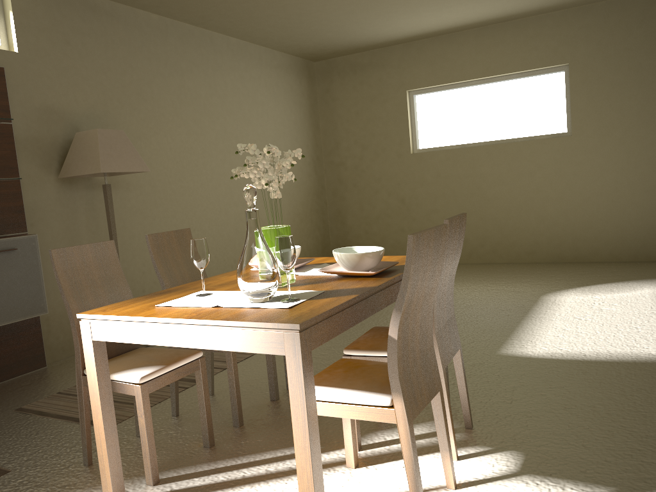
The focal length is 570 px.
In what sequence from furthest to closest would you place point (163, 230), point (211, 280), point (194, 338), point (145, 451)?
point (163, 230)
point (211, 280)
point (145, 451)
point (194, 338)

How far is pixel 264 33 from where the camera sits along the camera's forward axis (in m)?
6.54

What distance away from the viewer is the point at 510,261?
731 centimetres

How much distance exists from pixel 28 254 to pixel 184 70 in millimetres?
2758

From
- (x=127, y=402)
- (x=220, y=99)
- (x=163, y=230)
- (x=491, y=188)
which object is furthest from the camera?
(x=491, y=188)

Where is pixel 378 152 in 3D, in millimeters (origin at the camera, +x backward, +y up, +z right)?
(-7964, 1307, 714)

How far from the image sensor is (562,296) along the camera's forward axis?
17.1 feet

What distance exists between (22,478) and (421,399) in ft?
6.16

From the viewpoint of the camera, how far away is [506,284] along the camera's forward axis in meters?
5.98

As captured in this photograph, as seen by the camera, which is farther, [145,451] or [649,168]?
[649,168]

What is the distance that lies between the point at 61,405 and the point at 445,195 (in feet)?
18.0

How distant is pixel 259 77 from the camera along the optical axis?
276 inches

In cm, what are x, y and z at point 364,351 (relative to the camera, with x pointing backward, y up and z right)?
(-247, -46, 16)

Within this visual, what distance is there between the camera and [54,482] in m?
2.51

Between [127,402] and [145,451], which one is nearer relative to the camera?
[145,451]

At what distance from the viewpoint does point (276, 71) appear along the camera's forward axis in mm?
7361

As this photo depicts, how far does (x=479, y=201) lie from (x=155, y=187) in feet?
13.5

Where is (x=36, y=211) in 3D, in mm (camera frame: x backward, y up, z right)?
(-4381, 269, -2245)

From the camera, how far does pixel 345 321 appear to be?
1.97 metres

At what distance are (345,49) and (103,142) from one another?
4.23 meters

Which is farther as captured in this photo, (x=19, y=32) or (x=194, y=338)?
(x=19, y=32)

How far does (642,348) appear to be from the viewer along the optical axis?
11.8 feet

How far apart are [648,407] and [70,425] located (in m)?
3.01
